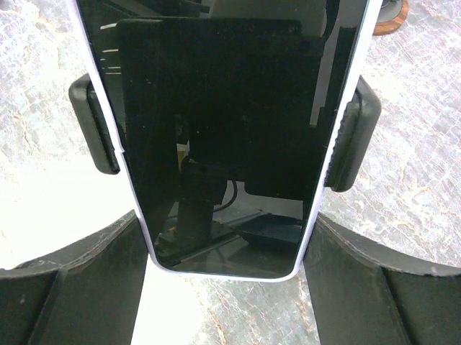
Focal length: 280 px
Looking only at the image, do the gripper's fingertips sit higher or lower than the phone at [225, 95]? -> Lower.
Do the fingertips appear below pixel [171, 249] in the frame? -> No.
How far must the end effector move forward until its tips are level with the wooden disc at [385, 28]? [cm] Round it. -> 28 cm.
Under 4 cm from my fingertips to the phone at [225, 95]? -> No.
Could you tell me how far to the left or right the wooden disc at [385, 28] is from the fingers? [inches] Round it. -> Right: 8 in.
